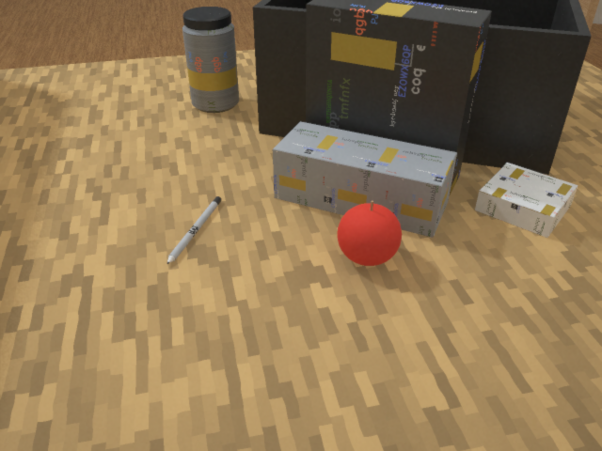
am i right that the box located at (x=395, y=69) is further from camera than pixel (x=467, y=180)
Nope
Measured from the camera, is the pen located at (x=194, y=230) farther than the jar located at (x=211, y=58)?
Nope
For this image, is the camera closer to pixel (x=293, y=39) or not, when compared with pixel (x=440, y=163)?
Nope
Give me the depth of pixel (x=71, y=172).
69.4cm
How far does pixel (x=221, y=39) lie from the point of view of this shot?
76.7cm
